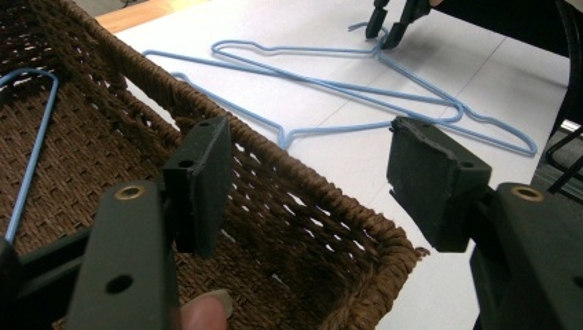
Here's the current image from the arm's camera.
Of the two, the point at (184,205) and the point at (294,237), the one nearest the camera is the point at (184,205).
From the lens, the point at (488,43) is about 468 mm away.
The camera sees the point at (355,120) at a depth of 330 mm.
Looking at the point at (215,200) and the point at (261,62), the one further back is the point at (261,62).
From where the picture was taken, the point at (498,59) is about 438 mm away.
